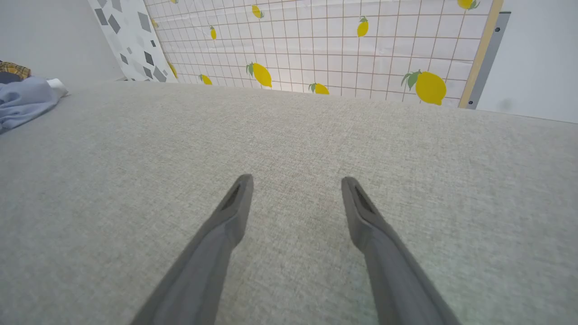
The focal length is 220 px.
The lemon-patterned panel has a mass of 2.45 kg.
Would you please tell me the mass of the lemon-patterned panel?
The lemon-patterned panel has a mass of 2.45 kg.
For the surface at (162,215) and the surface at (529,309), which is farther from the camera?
The surface at (162,215).
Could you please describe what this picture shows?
Two dark gripper fingers reach out over a mostly empty, pale speckled surface, with a white grid panel decorated with yellow lemons behind it and some bluish-grey fabric at the left edge.
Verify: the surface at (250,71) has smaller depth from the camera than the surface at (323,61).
No.
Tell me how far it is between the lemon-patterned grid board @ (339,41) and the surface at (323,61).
75 mm.
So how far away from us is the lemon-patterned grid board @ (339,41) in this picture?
618 mm.
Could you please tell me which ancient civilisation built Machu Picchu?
Machu Picchu was built by the Inca.
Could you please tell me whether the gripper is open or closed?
The gripper is open.
